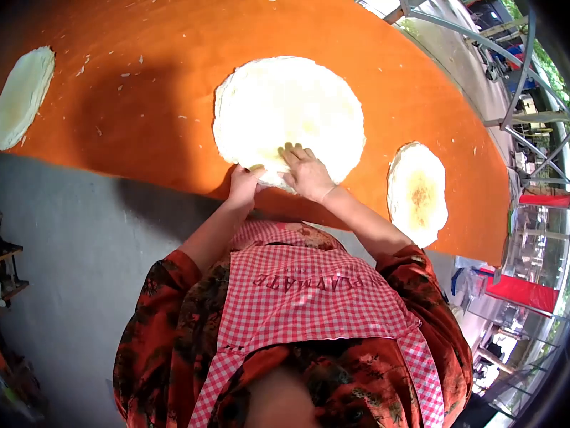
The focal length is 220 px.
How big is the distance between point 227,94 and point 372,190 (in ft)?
1.679

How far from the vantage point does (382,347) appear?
0.541 ft

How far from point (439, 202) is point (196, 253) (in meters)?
0.943

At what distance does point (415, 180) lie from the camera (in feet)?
2.343

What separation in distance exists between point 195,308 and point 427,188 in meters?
0.887

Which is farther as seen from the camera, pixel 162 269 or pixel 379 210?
pixel 379 210

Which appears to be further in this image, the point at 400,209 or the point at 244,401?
the point at 400,209

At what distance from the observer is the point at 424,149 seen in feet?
2.327

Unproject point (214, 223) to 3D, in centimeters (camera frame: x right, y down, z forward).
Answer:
(-13.6, 1.9, 40.6)

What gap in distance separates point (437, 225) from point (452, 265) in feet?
7.657

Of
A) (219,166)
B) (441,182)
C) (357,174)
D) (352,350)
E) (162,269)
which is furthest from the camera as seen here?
(441,182)

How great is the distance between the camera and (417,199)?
0.724m

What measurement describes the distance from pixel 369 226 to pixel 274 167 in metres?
0.244

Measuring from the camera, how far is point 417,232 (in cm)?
73.0

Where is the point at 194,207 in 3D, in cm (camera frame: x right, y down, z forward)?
(-48.6, -3.7, 111.3)

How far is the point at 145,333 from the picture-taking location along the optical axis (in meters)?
0.207

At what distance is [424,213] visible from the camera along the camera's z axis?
29.35 inches

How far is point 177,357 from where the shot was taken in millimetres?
158

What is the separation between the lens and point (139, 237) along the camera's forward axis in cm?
110.6

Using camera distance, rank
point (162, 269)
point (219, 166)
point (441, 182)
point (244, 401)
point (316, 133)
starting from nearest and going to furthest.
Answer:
point (244, 401), point (162, 269), point (219, 166), point (316, 133), point (441, 182)

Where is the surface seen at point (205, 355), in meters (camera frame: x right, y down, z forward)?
(-0.072, 0.132, 0.163)

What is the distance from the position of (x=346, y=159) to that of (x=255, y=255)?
0.394 metres

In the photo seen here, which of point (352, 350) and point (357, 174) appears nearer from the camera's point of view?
point (352, 350)
